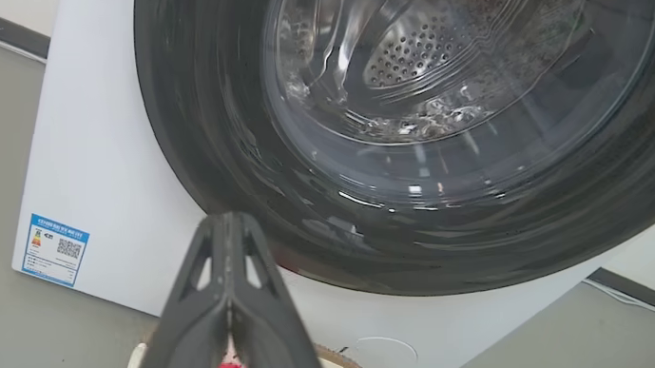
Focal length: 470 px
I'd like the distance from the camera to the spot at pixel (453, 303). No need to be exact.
57 cm
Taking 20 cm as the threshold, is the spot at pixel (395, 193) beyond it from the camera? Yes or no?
Yes
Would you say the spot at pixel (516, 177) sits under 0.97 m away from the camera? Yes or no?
Yes
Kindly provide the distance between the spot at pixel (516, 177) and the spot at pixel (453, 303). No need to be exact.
19 cm
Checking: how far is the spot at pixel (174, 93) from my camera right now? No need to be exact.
35 cm
